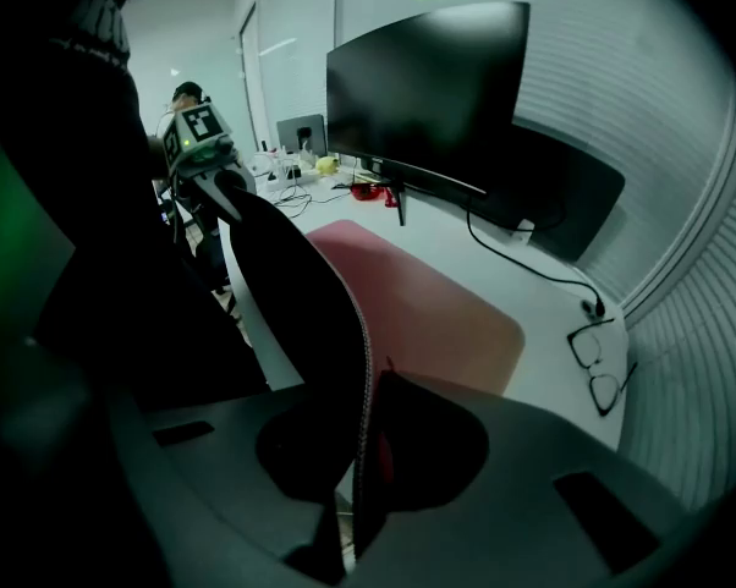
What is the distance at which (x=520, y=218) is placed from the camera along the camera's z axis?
0.348m

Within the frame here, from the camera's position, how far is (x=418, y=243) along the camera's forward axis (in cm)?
37.0

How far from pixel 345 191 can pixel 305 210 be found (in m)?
0.167

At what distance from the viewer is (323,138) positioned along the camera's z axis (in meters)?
0.755

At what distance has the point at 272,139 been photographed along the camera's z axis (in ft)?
4.585

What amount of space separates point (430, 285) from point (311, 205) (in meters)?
0.422

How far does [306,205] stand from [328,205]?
71 mm

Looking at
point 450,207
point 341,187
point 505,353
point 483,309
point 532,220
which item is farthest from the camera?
point 341,187

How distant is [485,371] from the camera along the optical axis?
20.6 centimetres

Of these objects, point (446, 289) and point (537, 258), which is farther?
point (537, 258)

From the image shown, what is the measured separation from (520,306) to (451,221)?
270 millimetres

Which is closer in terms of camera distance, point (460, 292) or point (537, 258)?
point (460, 292)

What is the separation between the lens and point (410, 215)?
17.50 inches

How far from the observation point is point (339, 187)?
57.7cm

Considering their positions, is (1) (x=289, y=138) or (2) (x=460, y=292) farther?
(1) (x=289, y=138)

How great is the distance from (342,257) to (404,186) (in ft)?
1.251

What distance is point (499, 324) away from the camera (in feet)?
0.804

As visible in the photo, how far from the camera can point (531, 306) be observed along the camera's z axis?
10.21 inches

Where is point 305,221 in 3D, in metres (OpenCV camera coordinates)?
(-0.165, -0.185, 0.444)

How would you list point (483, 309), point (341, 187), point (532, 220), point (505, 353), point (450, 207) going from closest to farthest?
point (505, 353)
point (483, 309)
point (532, 220)
point (450, 207)
point (341, 187)

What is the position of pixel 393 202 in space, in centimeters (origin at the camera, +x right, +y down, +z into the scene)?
(6.9, -25.8, 47.7)

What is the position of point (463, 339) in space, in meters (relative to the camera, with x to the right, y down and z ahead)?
(0.132, 0.064, 0.234)
